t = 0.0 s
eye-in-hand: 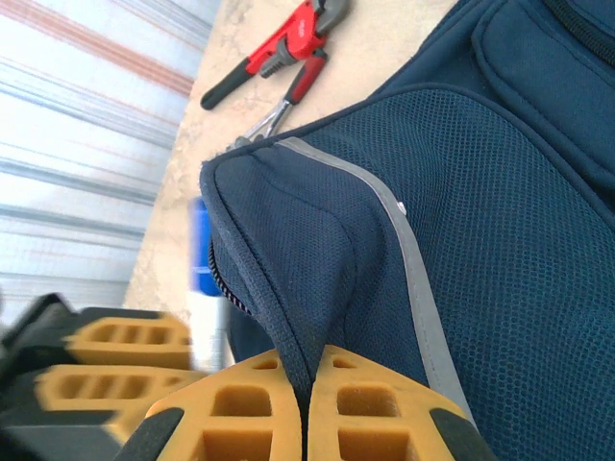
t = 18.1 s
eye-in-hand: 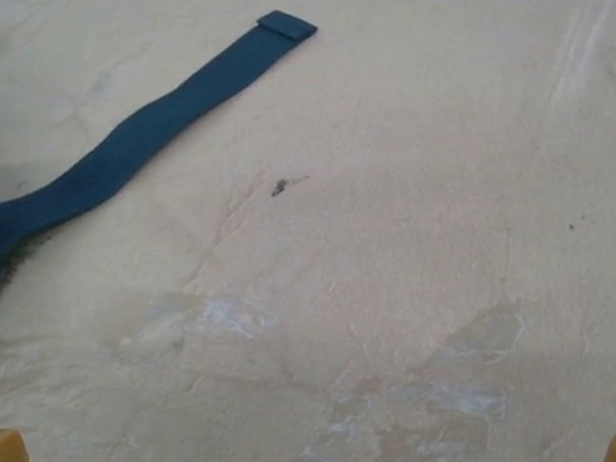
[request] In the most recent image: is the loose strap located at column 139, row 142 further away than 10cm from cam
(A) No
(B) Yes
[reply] B
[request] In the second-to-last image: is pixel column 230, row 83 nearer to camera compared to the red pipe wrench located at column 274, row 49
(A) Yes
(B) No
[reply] B
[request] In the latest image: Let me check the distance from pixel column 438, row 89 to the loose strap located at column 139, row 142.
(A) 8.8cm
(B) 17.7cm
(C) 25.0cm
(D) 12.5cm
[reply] D
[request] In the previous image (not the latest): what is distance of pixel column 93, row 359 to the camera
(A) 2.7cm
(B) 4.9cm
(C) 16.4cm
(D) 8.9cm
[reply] C
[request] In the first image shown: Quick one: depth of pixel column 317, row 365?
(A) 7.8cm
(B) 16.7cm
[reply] A
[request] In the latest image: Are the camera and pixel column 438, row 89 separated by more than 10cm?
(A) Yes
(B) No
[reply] A
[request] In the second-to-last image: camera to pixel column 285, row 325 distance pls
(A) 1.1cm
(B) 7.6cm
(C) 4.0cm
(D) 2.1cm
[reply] B
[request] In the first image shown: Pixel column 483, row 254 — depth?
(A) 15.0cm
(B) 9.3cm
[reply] A
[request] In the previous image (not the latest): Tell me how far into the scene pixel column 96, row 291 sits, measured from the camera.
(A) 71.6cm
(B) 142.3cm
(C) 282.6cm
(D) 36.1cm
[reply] A
